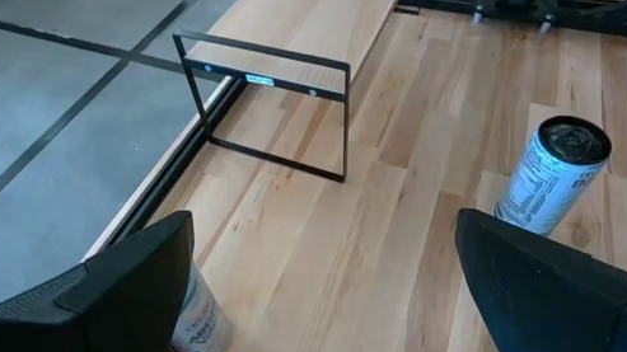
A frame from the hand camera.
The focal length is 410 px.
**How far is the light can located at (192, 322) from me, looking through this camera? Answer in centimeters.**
The depth is 33.0 centimeters.

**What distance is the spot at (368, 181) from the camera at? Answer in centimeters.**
Depth: 52.4 centimeters.

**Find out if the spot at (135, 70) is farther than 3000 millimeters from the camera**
No.

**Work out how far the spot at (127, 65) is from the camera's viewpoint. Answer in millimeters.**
It's roughly 2057 millimeters from the lens.

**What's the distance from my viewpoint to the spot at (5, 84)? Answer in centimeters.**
199.7 centimeters, roughly.

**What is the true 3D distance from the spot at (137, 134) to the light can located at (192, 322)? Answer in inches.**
Roughly 63.0 inches.

